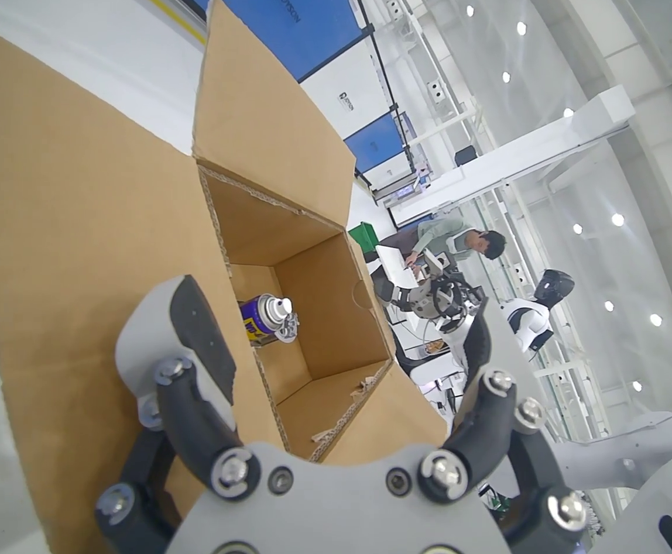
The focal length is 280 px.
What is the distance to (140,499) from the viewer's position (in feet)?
0.21

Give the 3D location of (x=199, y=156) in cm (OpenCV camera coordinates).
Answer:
(-9.9, -8.8, 20.3)

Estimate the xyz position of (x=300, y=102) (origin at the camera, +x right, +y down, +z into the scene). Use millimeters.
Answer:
(-39, -191, 306)

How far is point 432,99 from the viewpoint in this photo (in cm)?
569.0

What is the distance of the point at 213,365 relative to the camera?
9.3 centimetres

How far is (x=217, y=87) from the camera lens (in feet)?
0.69

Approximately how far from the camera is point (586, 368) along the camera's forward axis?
5357 mm

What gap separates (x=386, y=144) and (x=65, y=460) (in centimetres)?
489.6

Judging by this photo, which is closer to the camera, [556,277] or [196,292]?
[196,292]

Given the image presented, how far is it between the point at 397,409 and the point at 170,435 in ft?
1.05

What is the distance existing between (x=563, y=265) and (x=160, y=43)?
7.16 metres

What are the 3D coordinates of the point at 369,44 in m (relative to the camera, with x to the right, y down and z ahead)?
(0.315, -2.264, 2.677)

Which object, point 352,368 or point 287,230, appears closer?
point 287,230

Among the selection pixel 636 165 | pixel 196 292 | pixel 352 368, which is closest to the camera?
pixel 196 292

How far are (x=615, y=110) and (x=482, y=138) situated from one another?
2.30 metres

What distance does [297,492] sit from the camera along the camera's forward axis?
0.06 m

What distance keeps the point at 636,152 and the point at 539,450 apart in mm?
6661

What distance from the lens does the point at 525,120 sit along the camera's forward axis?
539.9 cm

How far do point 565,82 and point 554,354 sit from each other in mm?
5279

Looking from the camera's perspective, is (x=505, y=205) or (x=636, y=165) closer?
(x=636, y=165)

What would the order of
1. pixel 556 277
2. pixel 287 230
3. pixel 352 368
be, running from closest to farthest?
1. pixel 287 230
2. pixel 352 368
3. pixel 556 277

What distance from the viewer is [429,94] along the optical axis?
5.65 m

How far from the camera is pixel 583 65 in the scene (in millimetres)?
4164
